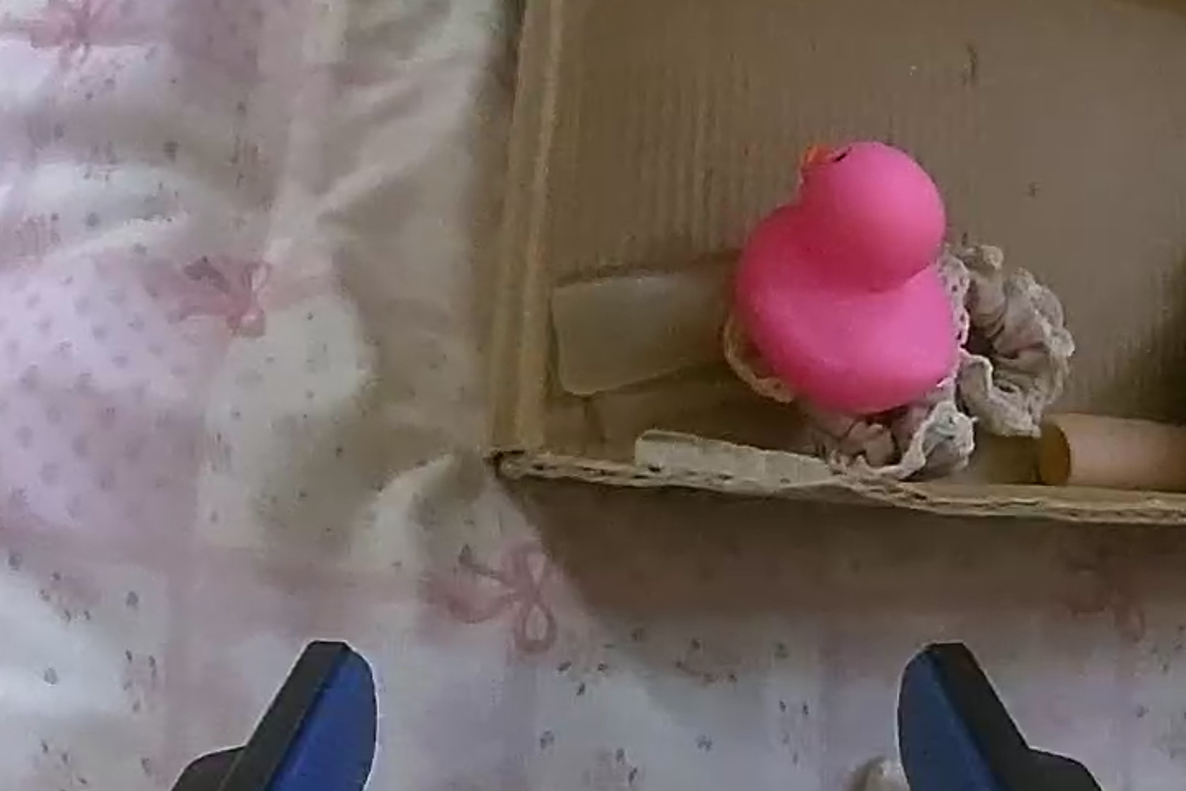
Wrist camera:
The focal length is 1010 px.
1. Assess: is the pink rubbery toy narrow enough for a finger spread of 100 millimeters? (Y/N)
Y.
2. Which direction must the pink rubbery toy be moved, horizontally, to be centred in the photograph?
Left.
